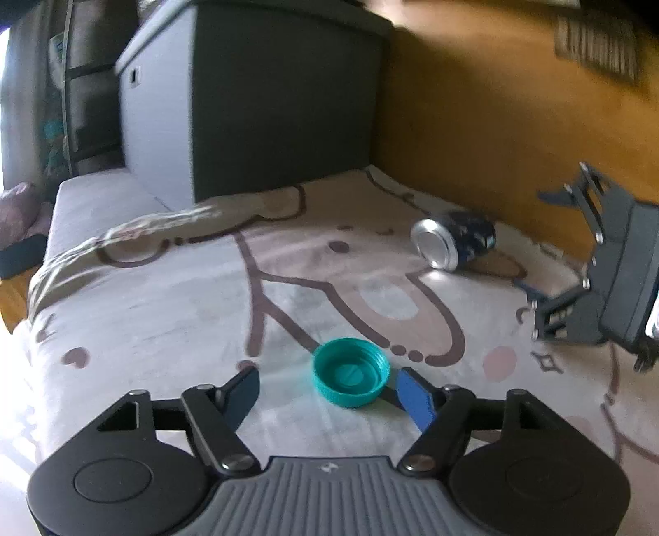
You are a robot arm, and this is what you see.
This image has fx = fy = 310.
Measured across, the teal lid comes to 0.050 m.
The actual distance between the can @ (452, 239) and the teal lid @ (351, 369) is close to 0.182 m.
